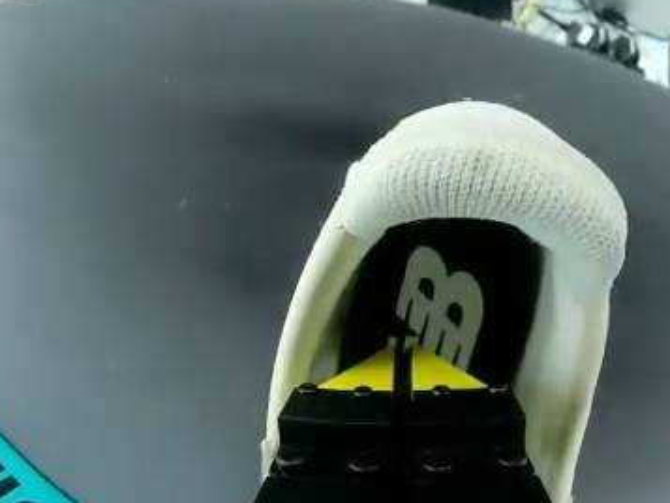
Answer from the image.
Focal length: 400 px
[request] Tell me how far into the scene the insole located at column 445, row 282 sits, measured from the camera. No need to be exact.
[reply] 12 centimetres
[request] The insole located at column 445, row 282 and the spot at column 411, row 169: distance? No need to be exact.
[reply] 5 centimetres
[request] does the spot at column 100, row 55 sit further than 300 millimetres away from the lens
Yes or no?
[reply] no
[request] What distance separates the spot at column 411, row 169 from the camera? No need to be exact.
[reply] 8 centimetres
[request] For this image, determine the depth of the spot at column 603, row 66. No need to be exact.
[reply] 14 centimetres
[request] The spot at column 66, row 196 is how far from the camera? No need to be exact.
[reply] 20 centimetres
